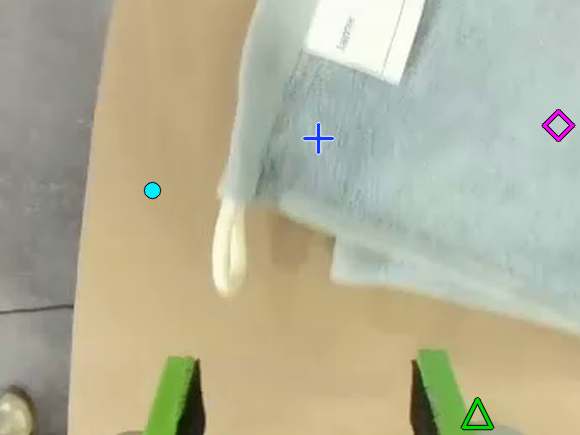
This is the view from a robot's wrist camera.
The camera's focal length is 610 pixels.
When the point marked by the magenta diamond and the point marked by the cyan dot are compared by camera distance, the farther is the point marked by the cyan dot.
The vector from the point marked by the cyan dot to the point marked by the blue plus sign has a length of 2.5 in.
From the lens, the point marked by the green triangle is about 8.6 in away.
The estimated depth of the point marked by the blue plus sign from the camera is 7.7 in.
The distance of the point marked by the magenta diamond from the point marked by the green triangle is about 4.5 in.
